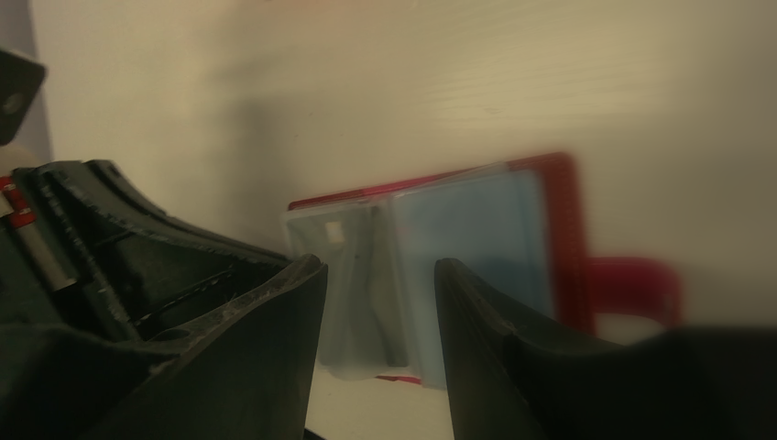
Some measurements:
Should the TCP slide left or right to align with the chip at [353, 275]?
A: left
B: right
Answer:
A: left
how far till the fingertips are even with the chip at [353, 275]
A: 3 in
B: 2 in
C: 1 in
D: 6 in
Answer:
C: 1 in
